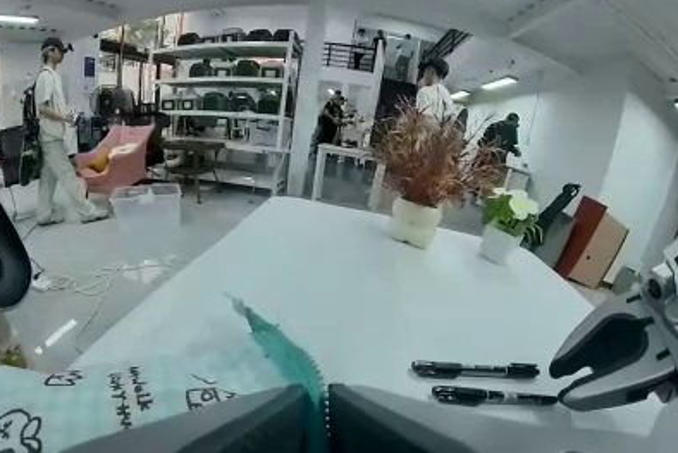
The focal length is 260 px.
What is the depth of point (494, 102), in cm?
415.7
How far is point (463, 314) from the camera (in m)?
0.30
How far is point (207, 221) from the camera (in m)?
2.34
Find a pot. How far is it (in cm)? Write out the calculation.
Pixel: (415, 223)
Opposite edges: (393, 217), (436, 229)
Apparent size = √((436 − 393)² + (229 − 217)²) = 45 px
Actual size ≈ 8.4 cm
Depth = focal length × actual size / apparent size = 260 × 8.4 / 45 = 48.5 cm
